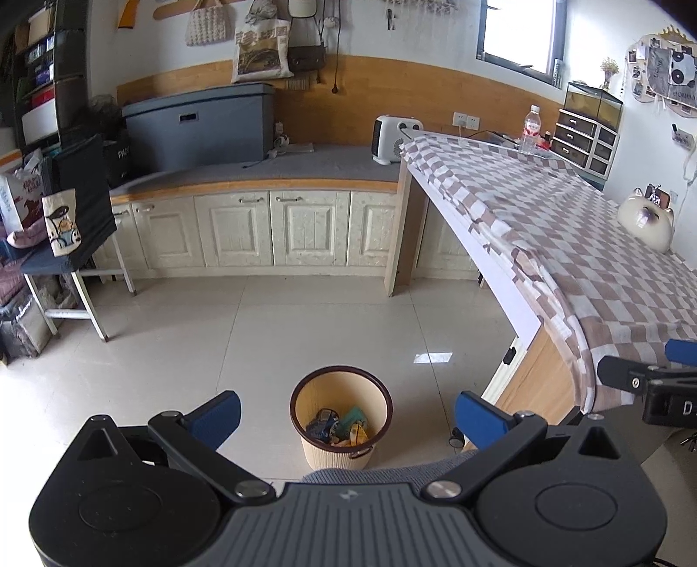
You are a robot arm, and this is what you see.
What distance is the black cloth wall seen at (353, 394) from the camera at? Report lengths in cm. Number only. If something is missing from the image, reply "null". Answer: null
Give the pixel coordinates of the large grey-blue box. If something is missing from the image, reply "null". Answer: (196, 122)
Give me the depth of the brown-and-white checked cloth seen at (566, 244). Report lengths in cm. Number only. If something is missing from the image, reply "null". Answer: 41.6
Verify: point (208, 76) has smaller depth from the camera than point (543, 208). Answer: no
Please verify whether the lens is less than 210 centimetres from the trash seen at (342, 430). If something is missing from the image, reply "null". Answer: yes
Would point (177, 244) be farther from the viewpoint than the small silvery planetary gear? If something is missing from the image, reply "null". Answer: null
